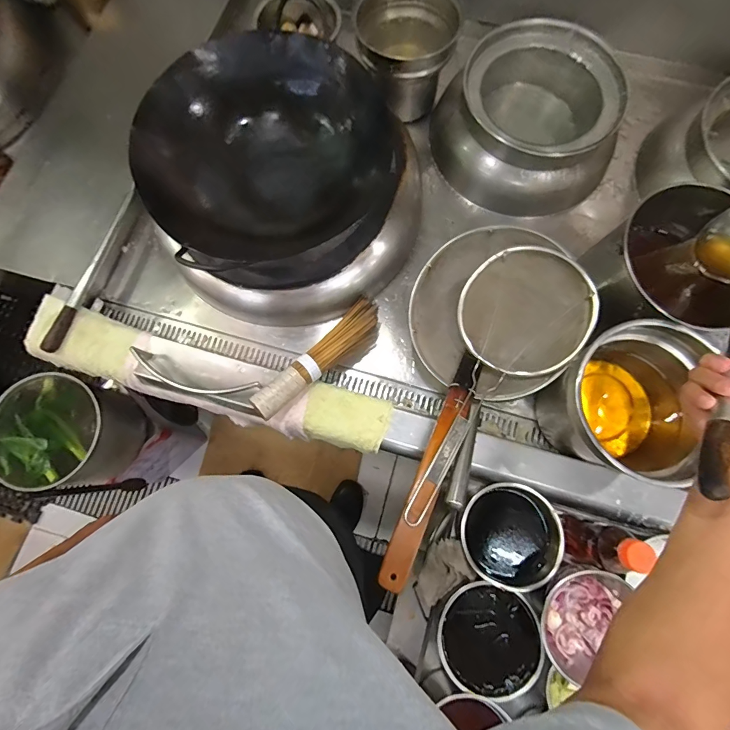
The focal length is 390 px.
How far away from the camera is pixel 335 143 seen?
0.75m

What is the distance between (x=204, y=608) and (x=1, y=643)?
0.343ft

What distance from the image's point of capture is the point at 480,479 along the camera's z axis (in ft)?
2.35

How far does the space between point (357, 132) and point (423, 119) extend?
273 mm

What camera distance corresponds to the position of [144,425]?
42.74 inches

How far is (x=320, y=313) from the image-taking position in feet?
2.61

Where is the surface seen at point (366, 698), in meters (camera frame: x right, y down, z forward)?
(0.001, 0.195, 0.230)

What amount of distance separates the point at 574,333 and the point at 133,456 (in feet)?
3.68

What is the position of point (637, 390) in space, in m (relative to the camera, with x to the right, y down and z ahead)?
(0.472, 0.045, 0.682)

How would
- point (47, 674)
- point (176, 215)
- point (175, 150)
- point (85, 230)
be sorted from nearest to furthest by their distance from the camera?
1. point (47, 674)
2. point (176, 215)
3. point (175, 150)
4. point (85, 230)

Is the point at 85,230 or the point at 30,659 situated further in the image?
the point at 85,230

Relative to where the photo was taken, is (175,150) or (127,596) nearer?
(127,596)

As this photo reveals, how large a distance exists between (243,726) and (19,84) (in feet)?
4.12

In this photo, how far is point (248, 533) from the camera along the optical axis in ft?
1.20

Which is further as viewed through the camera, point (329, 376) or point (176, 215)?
point (329, 376)

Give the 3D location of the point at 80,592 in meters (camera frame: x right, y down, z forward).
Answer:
(-0.188, 0.150, 0.260)

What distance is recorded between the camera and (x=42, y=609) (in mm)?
242

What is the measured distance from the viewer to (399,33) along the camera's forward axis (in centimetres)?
82.5

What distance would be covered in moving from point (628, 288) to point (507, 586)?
0.53 metres

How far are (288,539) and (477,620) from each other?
0.41 metres

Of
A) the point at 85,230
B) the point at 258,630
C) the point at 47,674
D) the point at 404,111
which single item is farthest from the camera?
the point at 404,111

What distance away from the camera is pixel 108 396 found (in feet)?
3.39

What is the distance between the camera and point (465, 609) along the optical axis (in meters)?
0.61
